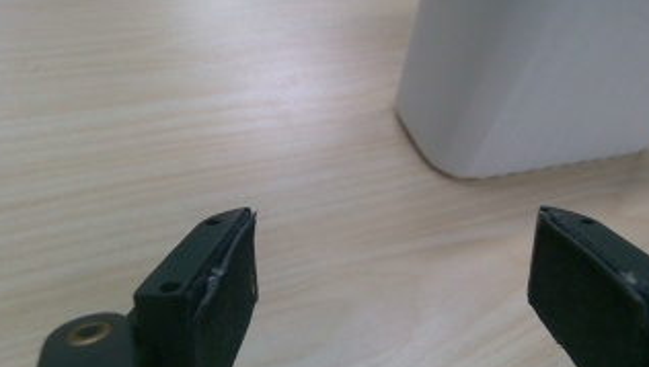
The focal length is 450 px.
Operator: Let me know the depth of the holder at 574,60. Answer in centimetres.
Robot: Roughly 15.9 cm from the viewpoint.
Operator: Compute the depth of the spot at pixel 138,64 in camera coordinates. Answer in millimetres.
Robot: It's about 234 mm away.
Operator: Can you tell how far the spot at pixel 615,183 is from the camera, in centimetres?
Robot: I'd say 21.7 cm.
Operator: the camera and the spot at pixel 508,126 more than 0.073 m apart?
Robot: yep
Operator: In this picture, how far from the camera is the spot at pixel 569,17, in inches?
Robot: It's about 5.6 in away.
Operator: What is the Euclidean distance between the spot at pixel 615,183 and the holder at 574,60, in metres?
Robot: My estimate is 0.093 m.
